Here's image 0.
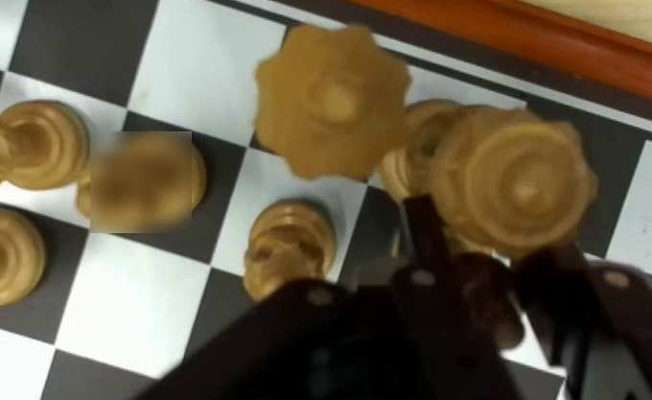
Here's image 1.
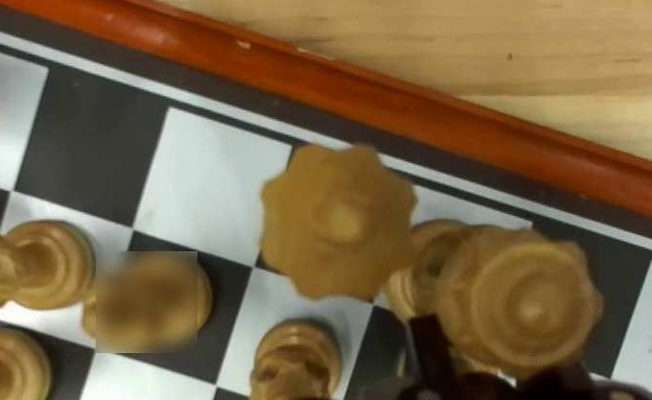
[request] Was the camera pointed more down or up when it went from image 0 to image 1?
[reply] Up
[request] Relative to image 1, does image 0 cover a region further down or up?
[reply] Down
